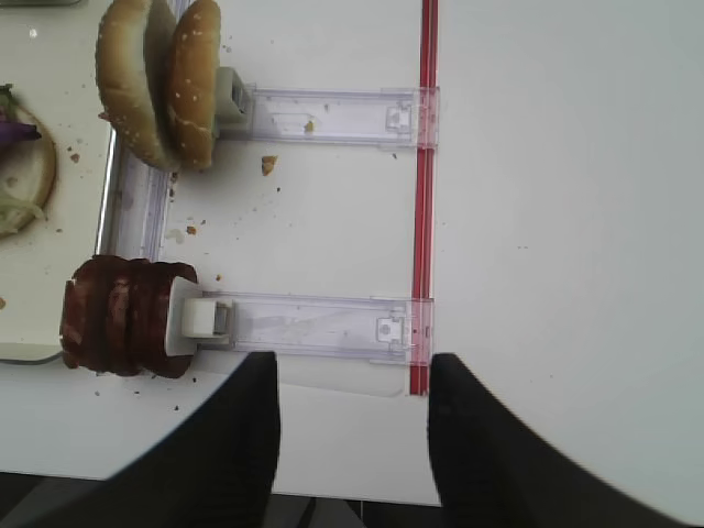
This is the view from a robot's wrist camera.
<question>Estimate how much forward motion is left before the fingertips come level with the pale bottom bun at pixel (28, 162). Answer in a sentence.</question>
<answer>The axial distance from the jaws to the pale bottom bun at pixel (28, 162) is 0.220 m.</answer>
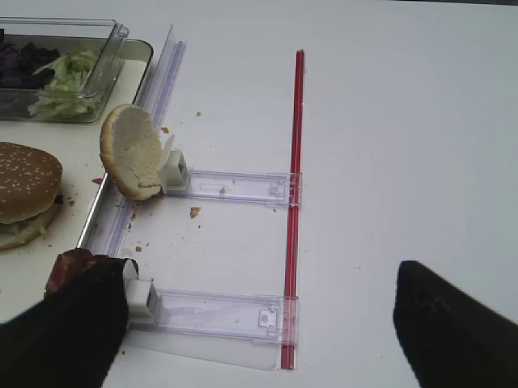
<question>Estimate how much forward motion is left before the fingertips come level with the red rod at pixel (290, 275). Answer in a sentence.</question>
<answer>The axial distance from the jaws to the red rod at pixel (290, 275) is 0.197 m.</answer>
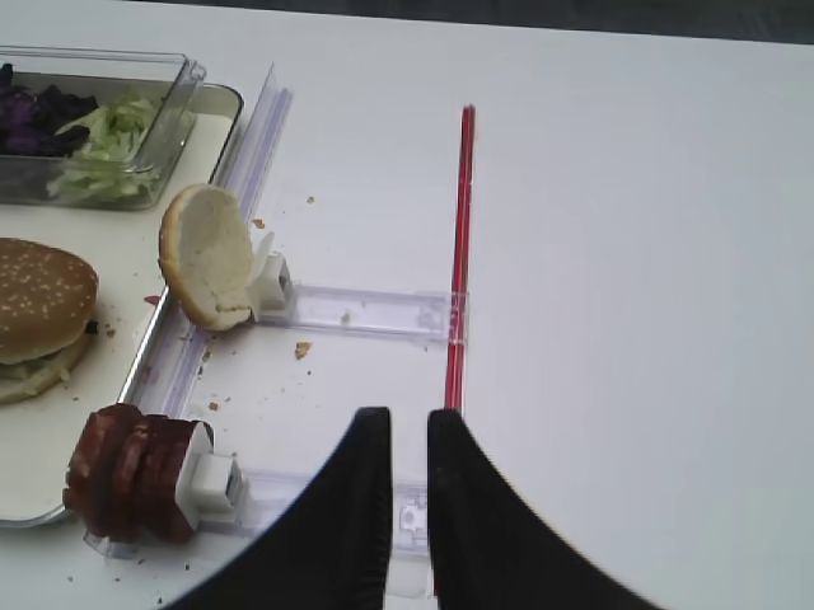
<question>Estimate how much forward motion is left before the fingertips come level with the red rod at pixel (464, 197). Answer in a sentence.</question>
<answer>The axial distance from the jaws to the red rod at pixel (464, 197) is 0.374 m.</answer>
